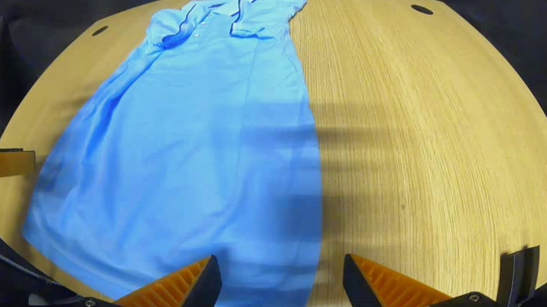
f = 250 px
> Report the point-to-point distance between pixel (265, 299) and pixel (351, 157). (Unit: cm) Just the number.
13.5
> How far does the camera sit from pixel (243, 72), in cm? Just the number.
25.1
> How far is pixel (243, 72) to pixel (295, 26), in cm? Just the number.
14.4
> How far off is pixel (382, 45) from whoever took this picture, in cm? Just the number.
27.4
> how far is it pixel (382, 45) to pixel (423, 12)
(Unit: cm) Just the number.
25.9
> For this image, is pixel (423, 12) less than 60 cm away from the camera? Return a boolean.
true
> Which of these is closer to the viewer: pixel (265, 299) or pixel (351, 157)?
pixel (265, 299)
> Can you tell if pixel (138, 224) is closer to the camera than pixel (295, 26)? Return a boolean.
true
